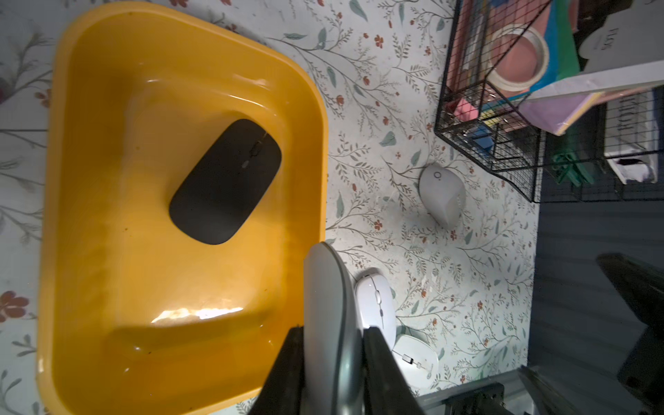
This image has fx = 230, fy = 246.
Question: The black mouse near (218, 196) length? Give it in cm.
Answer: 10.7 cm.

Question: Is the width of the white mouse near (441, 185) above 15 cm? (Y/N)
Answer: N.

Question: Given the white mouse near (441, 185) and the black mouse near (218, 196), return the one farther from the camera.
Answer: The white mouse.

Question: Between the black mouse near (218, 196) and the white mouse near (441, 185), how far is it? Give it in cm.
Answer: 30.2 cm.

